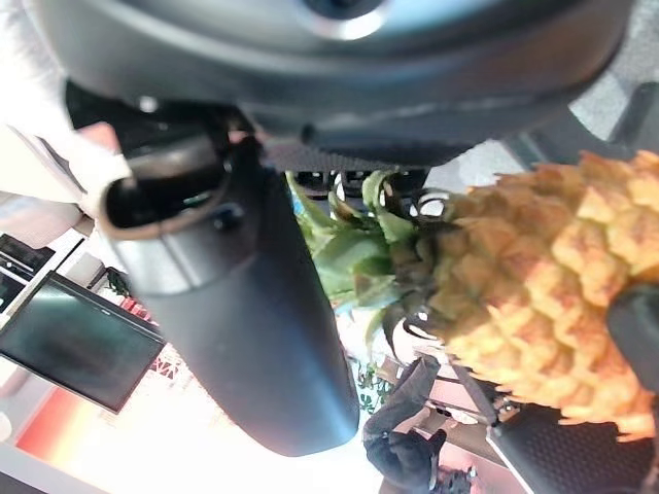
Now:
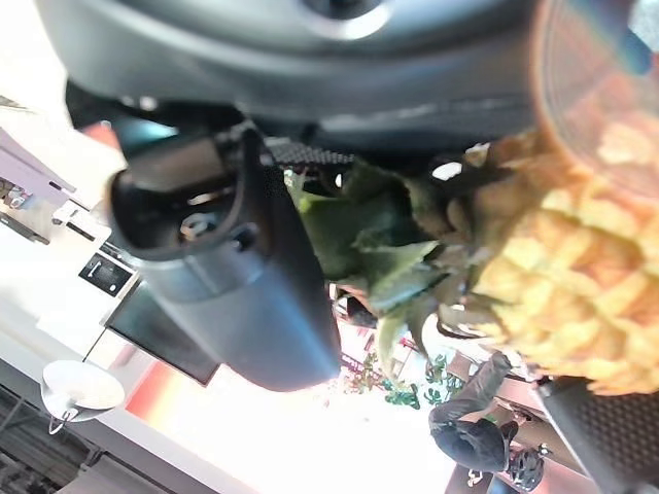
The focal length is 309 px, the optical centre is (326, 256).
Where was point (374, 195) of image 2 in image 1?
moved
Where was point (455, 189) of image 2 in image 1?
moved
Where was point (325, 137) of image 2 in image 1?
on the gripper
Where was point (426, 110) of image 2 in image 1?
on the gripper
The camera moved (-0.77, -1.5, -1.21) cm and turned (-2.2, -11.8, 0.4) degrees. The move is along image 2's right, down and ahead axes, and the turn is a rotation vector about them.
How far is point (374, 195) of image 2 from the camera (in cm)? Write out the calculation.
In image 1: it moved, so can't triangulate
Depth ≈ 8.6 cm
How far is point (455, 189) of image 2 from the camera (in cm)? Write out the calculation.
In image 1: it moved, so can't triangulate
Depth ≈ 8.4 cm
